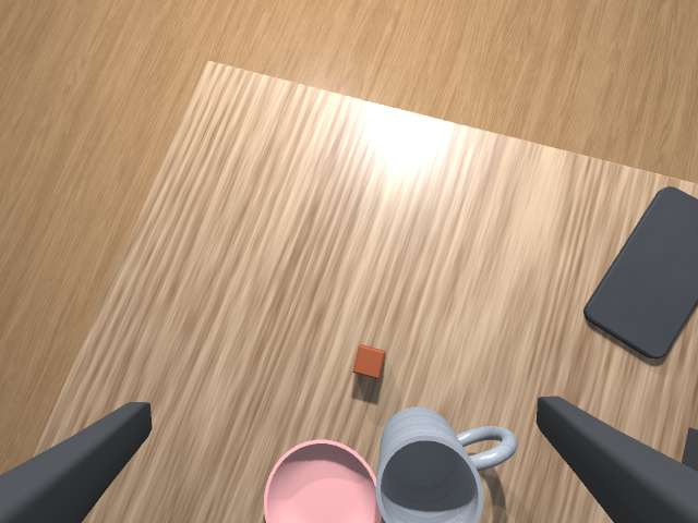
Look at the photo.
How far left/right, up/down and in/out from the fingertips is the mug at (434, 469) in meters?
Answer:
Right by 0.076 m, down by 0.170 m and forward by 0.210 m.
In the image from the wrist camera, what shift lines the gripper up on the bowl at (321, 486) in meters?
Answer:
Left by 0.020 m and down by 0.190 m.
Which of pixel (137, 381) and the cube at (369, 362) has the smaller distance to the fingertips?
Answer:
The cube at (369, 362).
How much approach distance remains between the fingertips and the bowl at (321, 486) in meters?
Answer:
About 0.217 m.
Distance between end-effector fingertips and the phone at (651, 277) in meters?
Answer:
About 0.350 m.
Would you say pixel (155, 209) is left or right of the gripper?
Answer:
Left.
how much to nudge the hand left or right for pixel (473, 445)
Measure in meters.
Answer:
Right by 0.110 m.
gripper cam: up or down to line up with pixel (155, 209)?
Answer:
Up.
